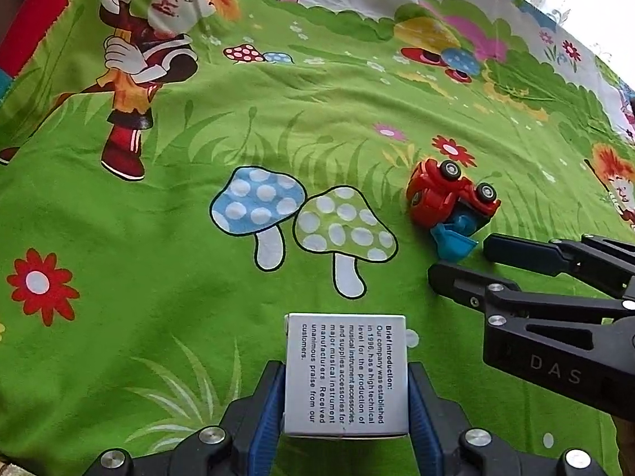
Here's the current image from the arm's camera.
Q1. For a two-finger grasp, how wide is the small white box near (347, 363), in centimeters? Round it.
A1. 4

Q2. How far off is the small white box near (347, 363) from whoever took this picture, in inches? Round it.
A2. 4

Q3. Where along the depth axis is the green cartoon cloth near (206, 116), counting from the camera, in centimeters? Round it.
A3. 19

